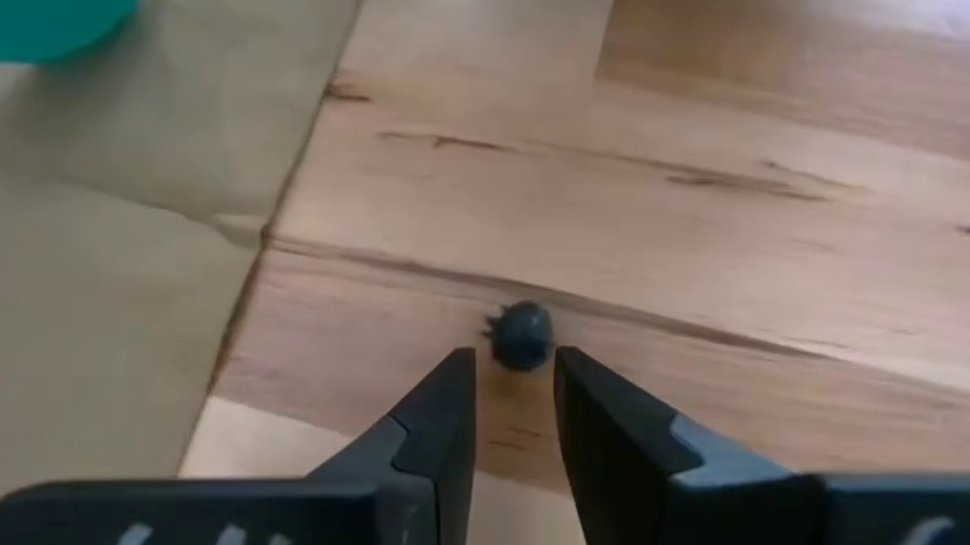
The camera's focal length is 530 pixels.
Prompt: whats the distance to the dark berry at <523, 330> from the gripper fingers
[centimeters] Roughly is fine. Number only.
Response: 1

